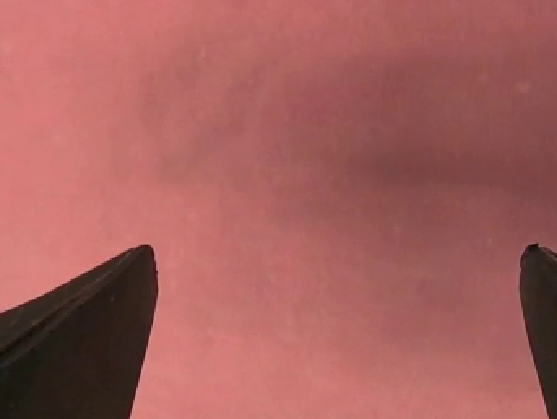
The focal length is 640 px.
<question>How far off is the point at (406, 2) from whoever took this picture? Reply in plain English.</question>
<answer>Approximately 15 centimeters.</answer>
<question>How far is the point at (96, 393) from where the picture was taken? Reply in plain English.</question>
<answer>Close to 12 centimeters.</answer>
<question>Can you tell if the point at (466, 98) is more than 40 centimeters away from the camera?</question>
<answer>No</answer>
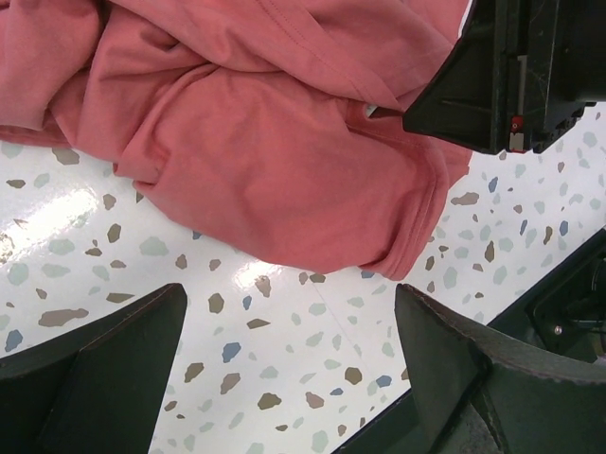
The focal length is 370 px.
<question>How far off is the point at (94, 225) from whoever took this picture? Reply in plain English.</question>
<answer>Approximately 26 centimeters.</answer>
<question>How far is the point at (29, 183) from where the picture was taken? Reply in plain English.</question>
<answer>Close to 25 centimeters.</answer>
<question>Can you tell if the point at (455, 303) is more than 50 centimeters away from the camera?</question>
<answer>No</answer>
